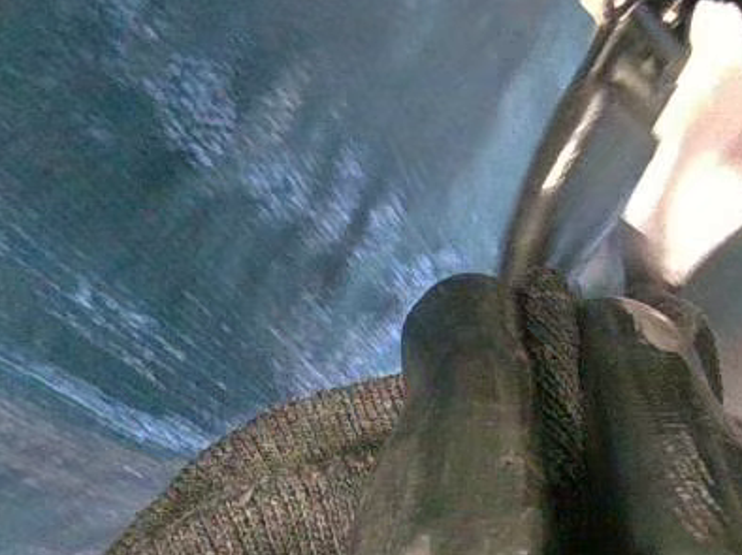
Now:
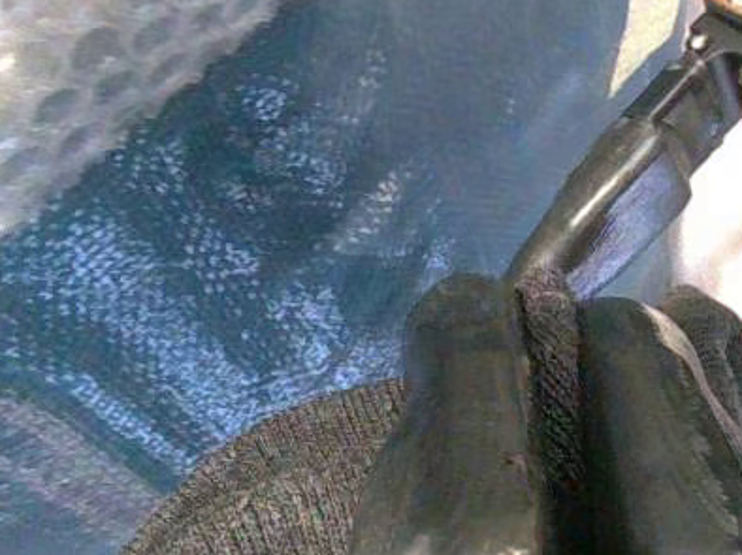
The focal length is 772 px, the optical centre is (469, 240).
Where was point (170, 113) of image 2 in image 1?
[2, 7]
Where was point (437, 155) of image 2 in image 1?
[335, 57]
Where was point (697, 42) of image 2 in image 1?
moved
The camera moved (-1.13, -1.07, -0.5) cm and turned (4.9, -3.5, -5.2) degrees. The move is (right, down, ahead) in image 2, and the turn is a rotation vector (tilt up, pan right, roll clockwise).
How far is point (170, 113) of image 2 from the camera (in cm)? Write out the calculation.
Match in image 1: (2, 7)
Lens distortion: small
Without the rotation = (2, 7) rotated by (-4.9, 3.5, 5.2) degrees = (93, 47)
Disparity in x = 93 - 170 = -77 px
Pixels from centre = 93 - 469 = -376 px
Depth = (focal length * move right - pixels from centre * move ahead) / disparity = (772 * (-1.13) - (-376) * (-0.5)) / (-77) = (-872.36 - 188) / (-77) = -1060.36 / (-77) = 13.8 cm
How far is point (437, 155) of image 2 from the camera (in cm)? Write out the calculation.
Match in image 1: (335, 57)
Lens distortion: small
Without the rotation = (335, 57) rotated by (-4.9, 3.5, 5.2) degrees = (399, 118)
Disparity in x = 399 - 437 = -38 px
Pixels from centre = 399 - 469 = -70 px
Depth = (focal length * move right - pixels from centre * move ahead) / disparity = (772 * (-1.13) - (-70) * (-0.5)) / (-38) = (-872.36 - 35) / (-38) = -907.36 / (-38) = 23.9 cm
